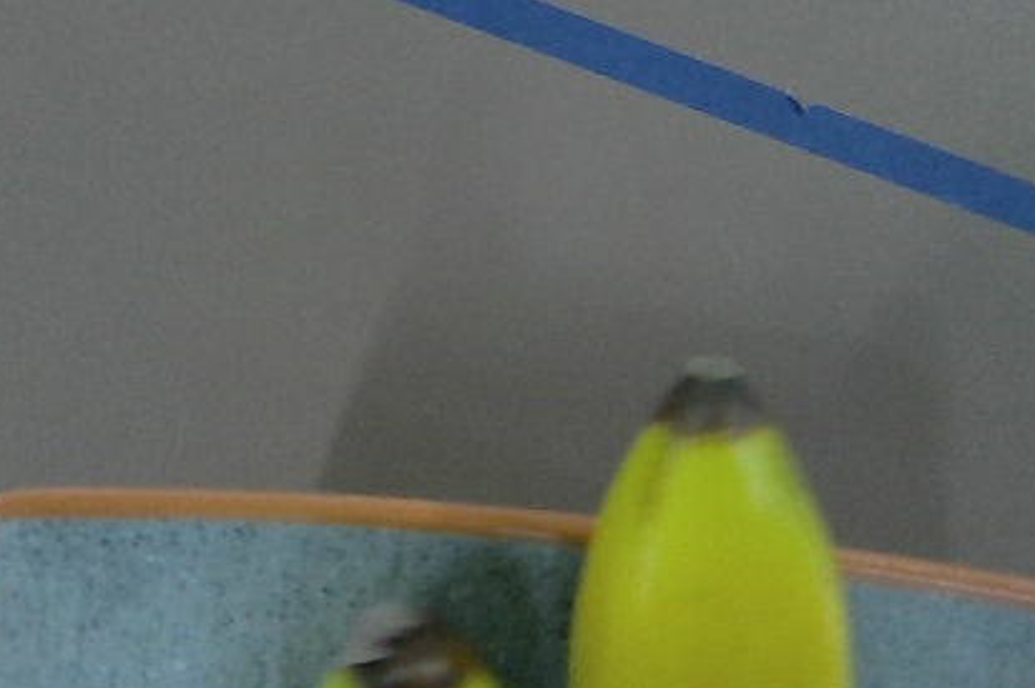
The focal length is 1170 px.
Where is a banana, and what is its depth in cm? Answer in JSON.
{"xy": [707, 621], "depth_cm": 15.9}
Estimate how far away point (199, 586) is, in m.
0.173
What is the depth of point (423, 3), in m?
0.241
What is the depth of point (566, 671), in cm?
17.9
